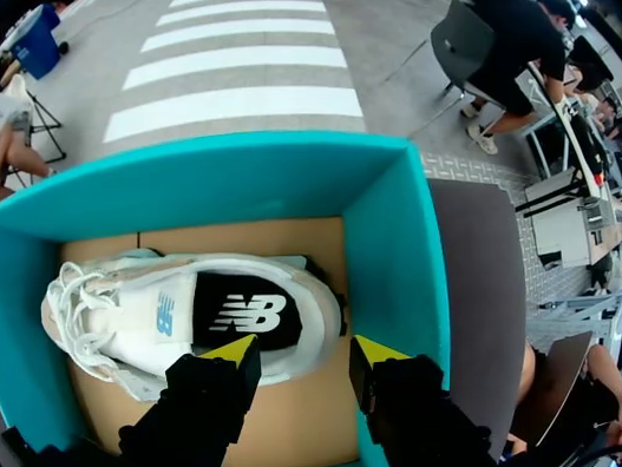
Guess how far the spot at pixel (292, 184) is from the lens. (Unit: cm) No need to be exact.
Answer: 16cm
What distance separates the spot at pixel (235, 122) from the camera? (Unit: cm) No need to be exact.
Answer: 110cm
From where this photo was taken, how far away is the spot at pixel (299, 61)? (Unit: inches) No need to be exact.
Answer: 50in
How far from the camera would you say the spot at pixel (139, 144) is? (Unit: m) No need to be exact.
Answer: 1.01m
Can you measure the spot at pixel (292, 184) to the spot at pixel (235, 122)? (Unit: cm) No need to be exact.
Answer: 114cm
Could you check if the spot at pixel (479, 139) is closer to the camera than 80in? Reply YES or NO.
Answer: YES
